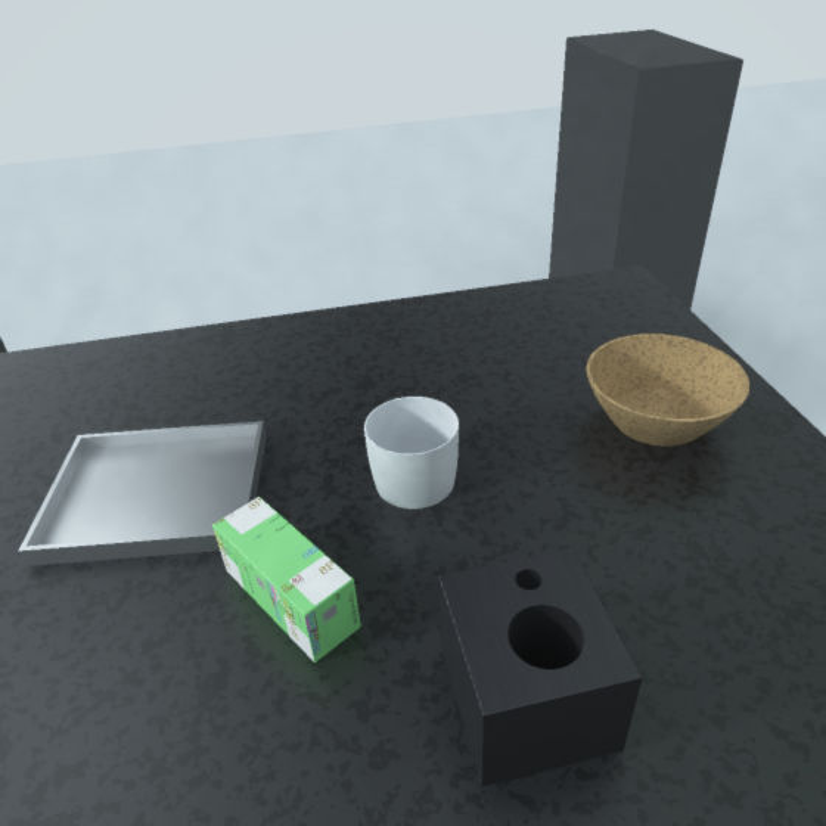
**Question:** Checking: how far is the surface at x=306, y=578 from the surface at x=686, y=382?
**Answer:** 0.396 m

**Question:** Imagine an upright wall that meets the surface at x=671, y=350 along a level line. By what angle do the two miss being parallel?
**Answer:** 25°

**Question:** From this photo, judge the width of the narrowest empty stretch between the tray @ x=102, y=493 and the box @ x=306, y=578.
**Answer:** 0.008 m

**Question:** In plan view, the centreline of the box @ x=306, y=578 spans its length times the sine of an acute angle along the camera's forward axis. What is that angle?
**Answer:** 47°

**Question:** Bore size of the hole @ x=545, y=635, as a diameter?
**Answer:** 0.039 m

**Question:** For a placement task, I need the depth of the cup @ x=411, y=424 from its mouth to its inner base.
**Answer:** 0.054 m

